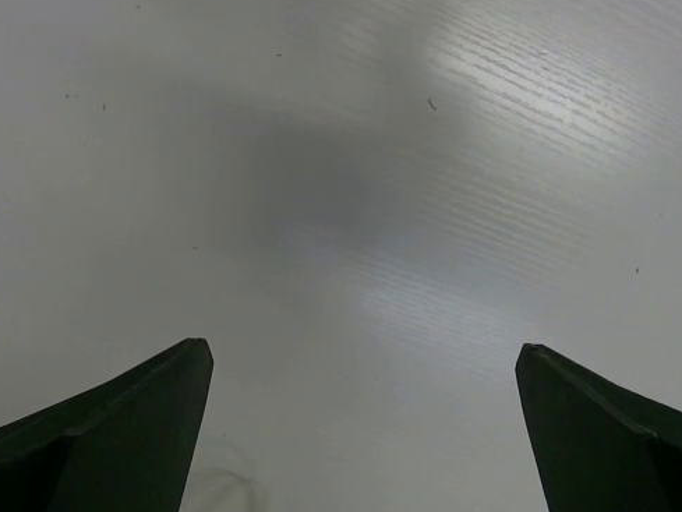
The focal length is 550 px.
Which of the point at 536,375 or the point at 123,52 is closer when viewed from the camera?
the point at 536,375

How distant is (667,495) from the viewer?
0.071m

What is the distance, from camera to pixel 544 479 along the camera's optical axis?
120 millimetres

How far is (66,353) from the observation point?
0.333 metres

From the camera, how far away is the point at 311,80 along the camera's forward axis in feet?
0.855

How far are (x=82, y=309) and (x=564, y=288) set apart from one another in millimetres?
269

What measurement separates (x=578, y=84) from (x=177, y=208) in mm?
206

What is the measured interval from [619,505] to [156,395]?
0.089 m

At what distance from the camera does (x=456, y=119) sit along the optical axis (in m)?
0.260

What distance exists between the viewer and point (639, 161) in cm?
25.7

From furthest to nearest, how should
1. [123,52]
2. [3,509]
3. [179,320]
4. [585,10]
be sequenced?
[179,320]
[123,52]
[585,10]
[3,509]

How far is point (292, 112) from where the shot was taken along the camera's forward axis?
267 millimetres

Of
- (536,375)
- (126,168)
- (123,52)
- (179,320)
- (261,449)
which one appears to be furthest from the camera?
(261,449)

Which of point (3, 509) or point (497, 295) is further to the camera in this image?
point (497, 295)

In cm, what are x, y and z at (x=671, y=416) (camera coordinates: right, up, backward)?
(5.6, -2.7, -8.9)

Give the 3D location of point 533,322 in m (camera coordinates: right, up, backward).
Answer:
(0.105, -0.037, -0.294)

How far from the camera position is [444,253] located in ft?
0.934

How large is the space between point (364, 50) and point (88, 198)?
16.2cm

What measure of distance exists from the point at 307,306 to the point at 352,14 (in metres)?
0.149

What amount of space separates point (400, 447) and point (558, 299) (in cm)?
13.2

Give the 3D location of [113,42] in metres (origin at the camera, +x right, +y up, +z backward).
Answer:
(-0.106, 0.100, -0.265)

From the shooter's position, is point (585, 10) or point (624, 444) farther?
point (585, 10)

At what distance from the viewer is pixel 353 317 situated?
0.304 meters
